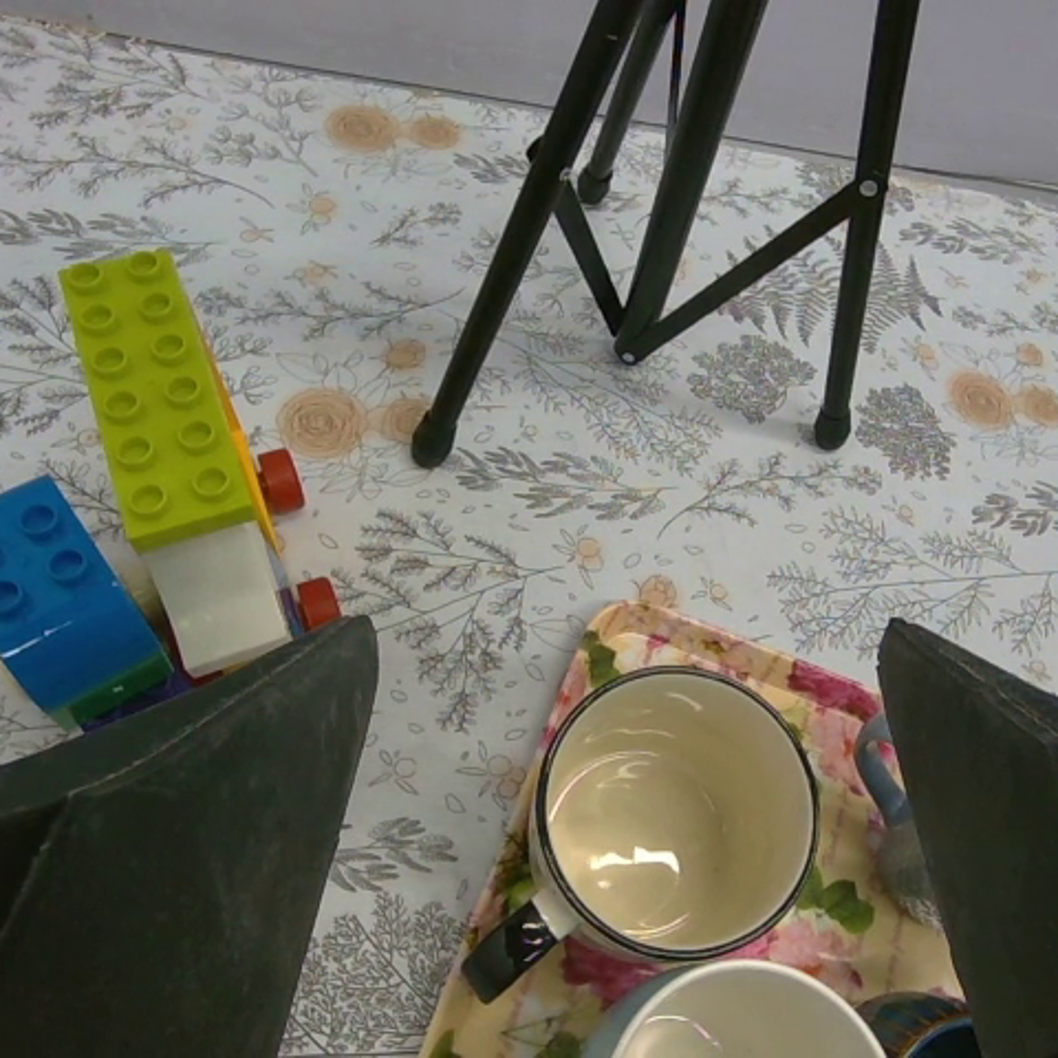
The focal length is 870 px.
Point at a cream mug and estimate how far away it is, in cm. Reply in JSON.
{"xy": [671, 825], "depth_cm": 34.3}
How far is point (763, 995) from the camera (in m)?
0.241
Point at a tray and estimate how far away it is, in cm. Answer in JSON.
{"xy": [847, 935], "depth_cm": 34.1}
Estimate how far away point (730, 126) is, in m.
0.576
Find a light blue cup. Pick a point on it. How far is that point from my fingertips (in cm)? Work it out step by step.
Where the fingertips would meet: pixel (629, 641), depth ≈ 14.9 cm
Light blue cup: pixel (735, 1003), depth ≈ 24.7 cm
Forward = object depth − fingertip depth = 24.7 − 14.9 = 9.8 cm
Right of the fingertips ≈ 2.9 cm
Down from the fingertips ≈ 11.6 cm
Distance = √(forward² + right² + down²) = √(9.8² + 2.9² + 11.6²) = 15.5 cm
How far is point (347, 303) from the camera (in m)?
0.435
